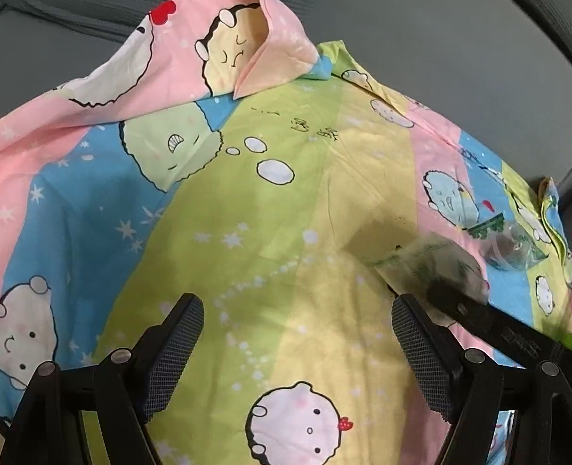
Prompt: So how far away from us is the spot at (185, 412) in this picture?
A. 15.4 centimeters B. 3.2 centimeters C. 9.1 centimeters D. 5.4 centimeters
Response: A.

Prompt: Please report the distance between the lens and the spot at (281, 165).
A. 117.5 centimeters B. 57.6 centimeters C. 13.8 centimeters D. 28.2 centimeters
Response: D.

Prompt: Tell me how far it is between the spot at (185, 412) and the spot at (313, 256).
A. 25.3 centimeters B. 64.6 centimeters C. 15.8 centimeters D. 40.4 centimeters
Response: C.

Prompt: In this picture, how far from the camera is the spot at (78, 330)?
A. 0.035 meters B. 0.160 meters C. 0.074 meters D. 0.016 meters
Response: B.

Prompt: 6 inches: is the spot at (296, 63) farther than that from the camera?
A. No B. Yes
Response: B.

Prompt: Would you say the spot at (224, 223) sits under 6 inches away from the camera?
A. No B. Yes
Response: A.

